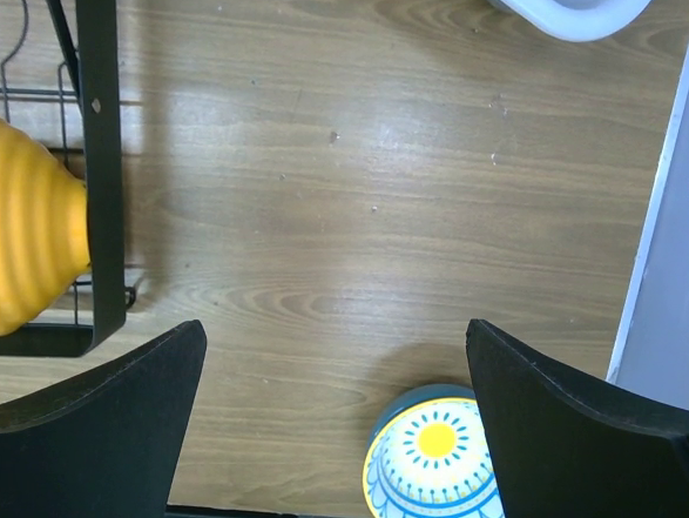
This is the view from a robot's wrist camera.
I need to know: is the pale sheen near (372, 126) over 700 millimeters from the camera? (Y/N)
N
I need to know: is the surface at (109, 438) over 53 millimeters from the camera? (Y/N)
Y
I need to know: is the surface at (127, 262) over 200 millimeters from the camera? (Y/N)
Y
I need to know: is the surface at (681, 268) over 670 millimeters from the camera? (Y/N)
N
